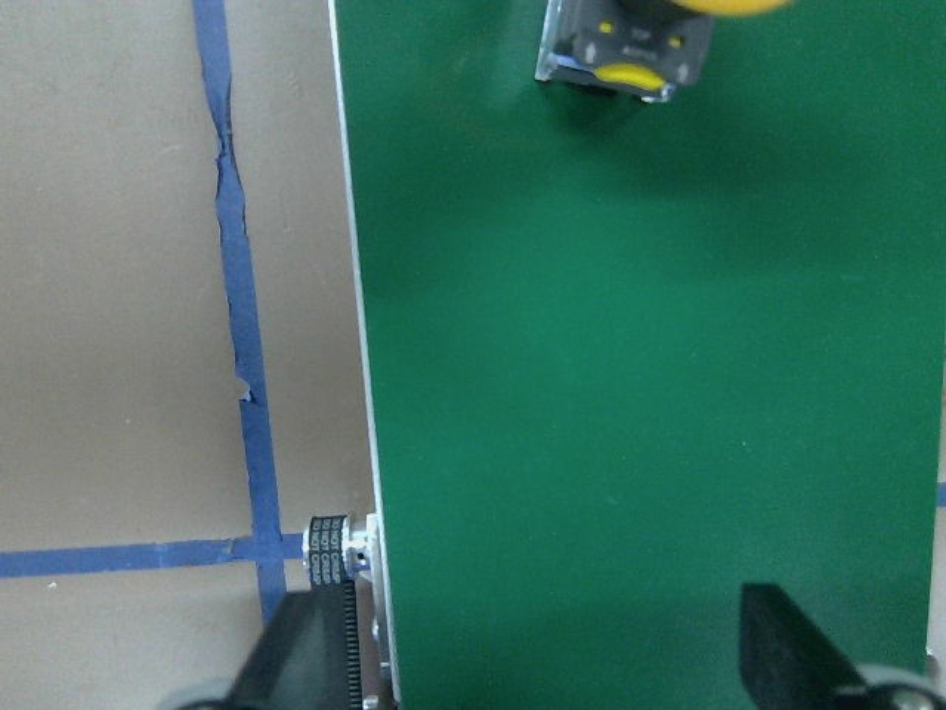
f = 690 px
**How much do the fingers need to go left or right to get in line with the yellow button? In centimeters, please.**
right by 2.0

